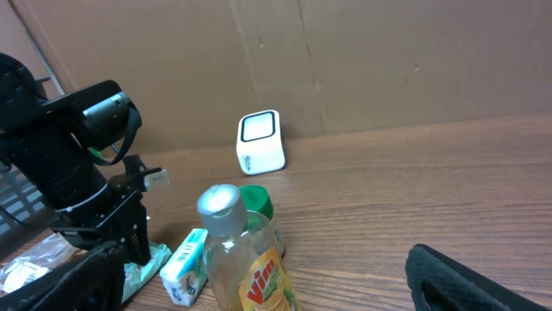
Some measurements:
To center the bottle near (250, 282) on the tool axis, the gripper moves 1.7 cm left and 9.3 cm down.
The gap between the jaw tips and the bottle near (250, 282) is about 11.7 cm.
